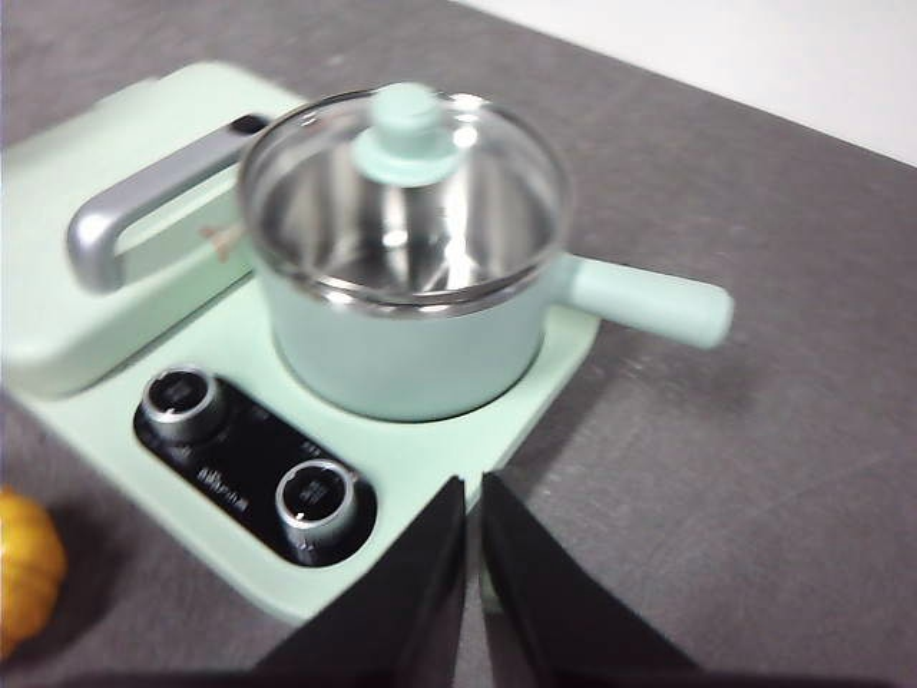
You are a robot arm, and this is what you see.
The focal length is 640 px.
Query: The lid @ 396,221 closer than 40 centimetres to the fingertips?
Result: yep
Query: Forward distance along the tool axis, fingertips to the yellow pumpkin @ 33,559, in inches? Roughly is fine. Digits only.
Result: 5
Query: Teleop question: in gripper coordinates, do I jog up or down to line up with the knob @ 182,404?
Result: down
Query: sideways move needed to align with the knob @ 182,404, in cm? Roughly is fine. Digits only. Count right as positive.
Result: -13
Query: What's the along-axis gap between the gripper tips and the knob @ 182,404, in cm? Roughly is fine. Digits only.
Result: 17
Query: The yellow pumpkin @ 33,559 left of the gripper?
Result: yep
